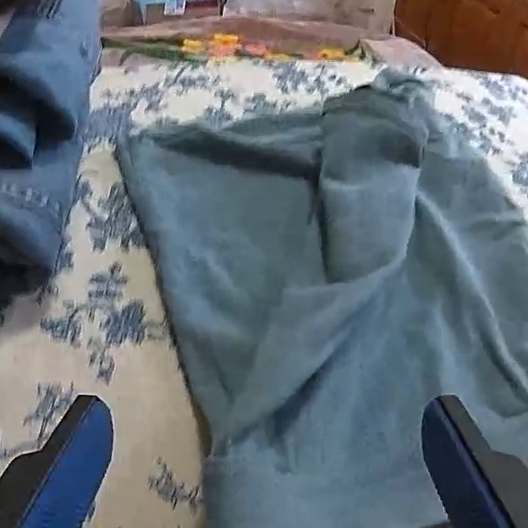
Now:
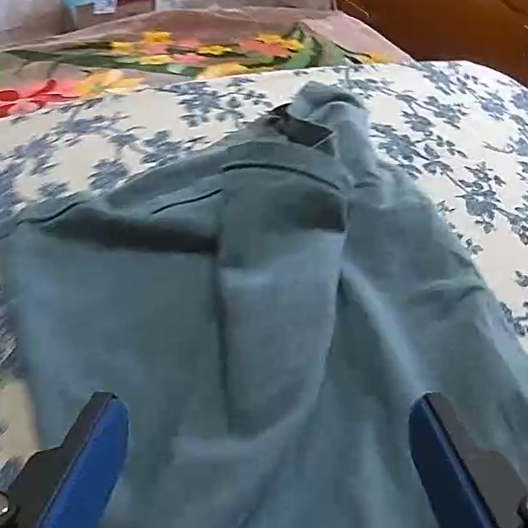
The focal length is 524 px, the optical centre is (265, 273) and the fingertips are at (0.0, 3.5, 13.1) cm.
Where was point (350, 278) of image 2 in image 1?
[423, 202]
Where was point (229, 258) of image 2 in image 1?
[329, 172]
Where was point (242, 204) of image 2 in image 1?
[339, 136]
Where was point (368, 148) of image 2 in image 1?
[437, 117]
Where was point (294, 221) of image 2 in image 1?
[381, 153]
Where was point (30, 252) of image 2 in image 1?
[153, 159]
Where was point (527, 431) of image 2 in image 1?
out of view
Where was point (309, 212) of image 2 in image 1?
[394, 147]
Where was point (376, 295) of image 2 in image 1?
[443, 218]
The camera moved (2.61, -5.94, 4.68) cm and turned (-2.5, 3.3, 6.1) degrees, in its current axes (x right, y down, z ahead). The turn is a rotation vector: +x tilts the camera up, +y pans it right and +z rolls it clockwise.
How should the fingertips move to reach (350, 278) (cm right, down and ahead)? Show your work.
In image 1: (423, 202)
Lens distortion: small
Corrected for the turn = (423, 202) rotated by (2.5, -3.3, -6.1) degrees = (382, 165)
Parallax in y = 165 − 278 = -113 px
Pixels from centre = 165 − 273 = -108 px
Depth = (focal length × move down − pixels from centre × move ahead) / parallax = (524 × (-5.94) − (-108) × 4.68) / (-113) = (-3112.56 − (-505.44)) / (-113) = -2607.12 / (-113) = 23.1 cm
Right of the camera = (x − centre x) × depth / focal length = (350 − 265) × 23.1 / 524 = 3.7 cm
Down from the camera = (y − centre y) × depth / focal length = (278 − 273) × 23.1 / 524 = 0.2 cm
Offset = (right, down, depth) − fingertips = (3.7, 0.2, 23.1) − (0.0, 3.5, 13.1) = (3.7, -3.3, 10.0) cm
Between the fingers? no
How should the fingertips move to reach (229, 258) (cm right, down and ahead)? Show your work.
In image 1: (329, 172)
Lens distortion: small
Corrected for the turn = (329, 172) rotated by (2.5, -3.3, -6.1) degrees = (287, 144)
Parallax in y = 144 − 258 = -114 px
Pixels from centre = 144 − 273 = -129 px
Depth = (focal length × move down − pixels from centre × move ahead) / parallax = (524 × (-5.94) − (-129) × 4.68) / (-114) = (-3112.56 − (-603.72)) / (-114) = -2508.84 / (-114) = 22.0 cm
Right of the camera = (x − centre x) × depth / focal length = (229 − 265) × 22.0 / 524 = -1.5 cm
Down from the camera = (y − centre y) × depth / focal length = (258 − 273) × 22.0 / 524 = -0.6 cm
Offset = (right, down, depth) − fingertips = (-1.5, -0.6, 22.0) − (0.0, 3.5, 13.1) = (-1.5, -4.1, 8.9) cm
Between the fingers? no
